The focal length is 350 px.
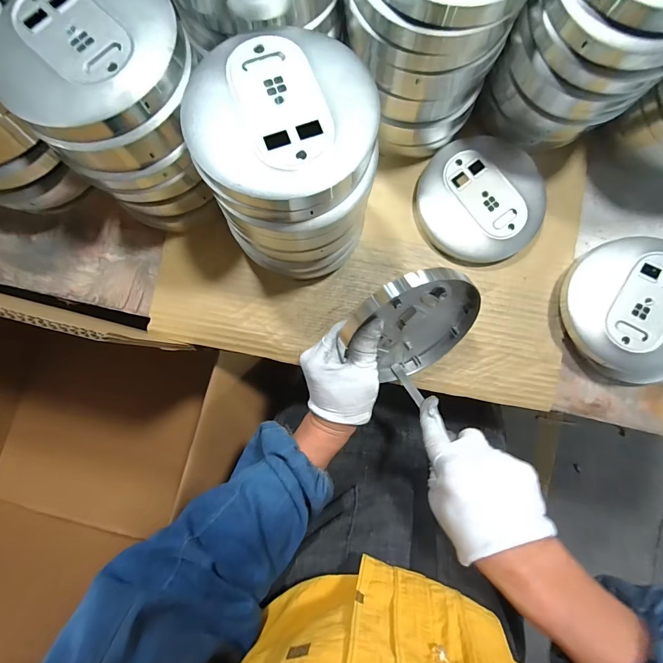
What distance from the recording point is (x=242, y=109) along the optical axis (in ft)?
0.765

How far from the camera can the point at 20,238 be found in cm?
39.0

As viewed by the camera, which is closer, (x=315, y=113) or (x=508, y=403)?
(x=315, y=113)

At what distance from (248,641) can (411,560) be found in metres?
0.152

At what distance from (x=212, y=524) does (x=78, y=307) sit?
31.8cm

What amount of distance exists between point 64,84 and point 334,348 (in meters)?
0.264

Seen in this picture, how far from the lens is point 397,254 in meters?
0.379

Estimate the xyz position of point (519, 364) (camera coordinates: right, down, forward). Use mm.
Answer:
(204, 36, 372)

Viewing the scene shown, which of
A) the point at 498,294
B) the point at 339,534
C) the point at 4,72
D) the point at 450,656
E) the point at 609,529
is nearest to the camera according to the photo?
the point at 450,656

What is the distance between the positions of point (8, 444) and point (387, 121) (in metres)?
0.939

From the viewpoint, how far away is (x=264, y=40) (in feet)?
0.798

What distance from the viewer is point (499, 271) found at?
38.0 centimetres

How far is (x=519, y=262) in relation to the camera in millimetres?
379

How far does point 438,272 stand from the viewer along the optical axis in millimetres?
304

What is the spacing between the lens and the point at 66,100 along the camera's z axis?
0.760 ft

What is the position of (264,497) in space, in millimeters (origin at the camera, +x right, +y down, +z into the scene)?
(-59, 146, 306)

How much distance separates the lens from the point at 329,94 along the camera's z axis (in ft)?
0.770

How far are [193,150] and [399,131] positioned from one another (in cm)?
22.7

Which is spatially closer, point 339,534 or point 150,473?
point 339,534

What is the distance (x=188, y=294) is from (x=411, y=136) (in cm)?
29.3

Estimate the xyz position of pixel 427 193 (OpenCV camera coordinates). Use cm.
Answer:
(10.3, -14.8, 36.9)

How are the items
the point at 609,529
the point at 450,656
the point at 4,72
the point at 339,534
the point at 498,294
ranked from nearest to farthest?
the point at 450,656
the point at 4,72
the point at 339,534
the point at 498,294
the point at 609,529

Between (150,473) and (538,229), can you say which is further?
(150,473)
